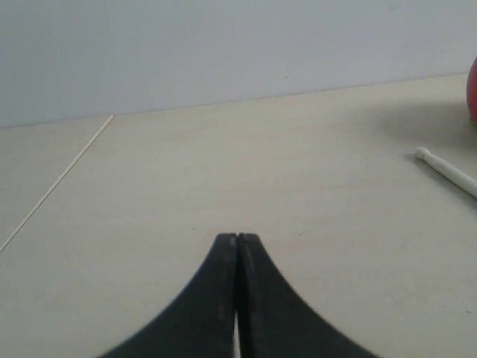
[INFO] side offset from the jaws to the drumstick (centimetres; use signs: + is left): -24.0
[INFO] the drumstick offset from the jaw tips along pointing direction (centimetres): 27.4
